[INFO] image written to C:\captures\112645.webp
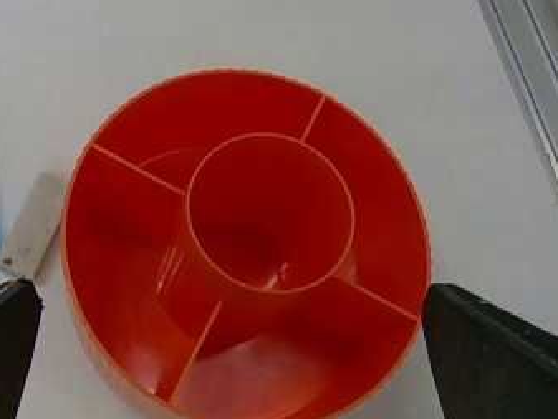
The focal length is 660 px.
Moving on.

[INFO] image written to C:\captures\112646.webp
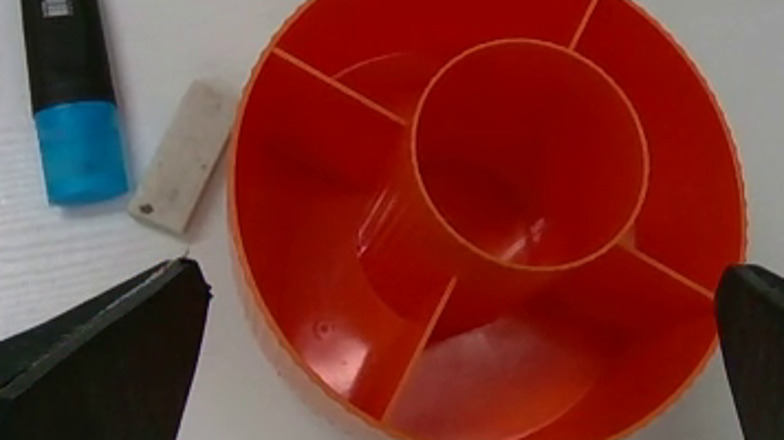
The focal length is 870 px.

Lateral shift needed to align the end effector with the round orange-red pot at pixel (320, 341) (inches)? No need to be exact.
left by 2
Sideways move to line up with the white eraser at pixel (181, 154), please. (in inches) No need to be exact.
left by 4
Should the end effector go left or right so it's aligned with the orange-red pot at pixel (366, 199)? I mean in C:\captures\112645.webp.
right
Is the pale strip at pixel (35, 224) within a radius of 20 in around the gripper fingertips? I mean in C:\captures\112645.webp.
yes
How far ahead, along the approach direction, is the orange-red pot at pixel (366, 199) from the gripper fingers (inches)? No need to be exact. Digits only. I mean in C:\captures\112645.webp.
5
